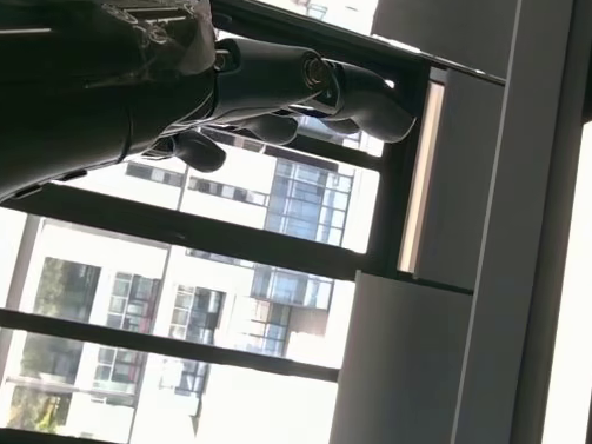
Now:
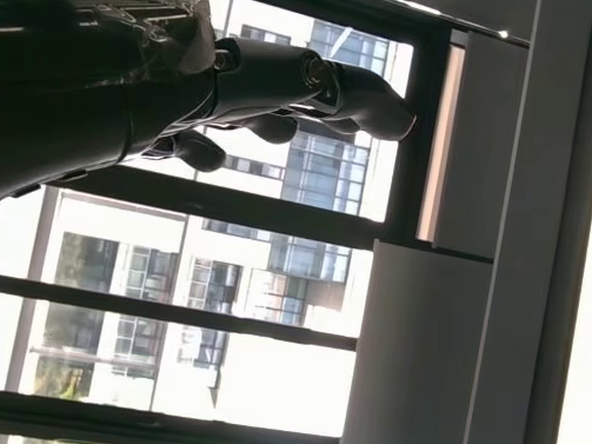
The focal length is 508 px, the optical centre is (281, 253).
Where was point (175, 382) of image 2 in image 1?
[156, 410]
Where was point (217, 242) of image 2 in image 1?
[200, 268]
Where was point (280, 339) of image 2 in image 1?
[262, 370]
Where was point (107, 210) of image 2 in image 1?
[89, 237]
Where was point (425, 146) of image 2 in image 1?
[406, 179]
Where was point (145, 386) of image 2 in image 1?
[124, 415]
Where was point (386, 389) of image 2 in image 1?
[368, 421]
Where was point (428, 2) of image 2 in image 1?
[409, 41]
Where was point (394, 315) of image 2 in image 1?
[376, 345]
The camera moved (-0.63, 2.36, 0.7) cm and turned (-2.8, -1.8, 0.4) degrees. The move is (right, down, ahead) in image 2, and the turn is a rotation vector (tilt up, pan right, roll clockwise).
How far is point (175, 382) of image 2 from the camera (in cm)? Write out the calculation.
Same point in image 1: (156, 410)
Lens distortion: small
Without the rotation = (156, 410) rotated by (2.8, 1.8, -0.4) degrees = (175, 383)
Parallax in y = 383 - 382 = 1 px, too small to triangulate
Estimated depth ~ 225.2 cm
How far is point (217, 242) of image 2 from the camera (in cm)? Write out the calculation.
Same point in image 1: (200, 268)
Lens distortion: small
Without the rotation = (200, 268) rotated by (2.8, 1.8, -0.4) degrees = (216, 244)
Parallax in y = 244 - 242 = 2 px, too small to triangulate
Estimated depth ~ 228.0 cm
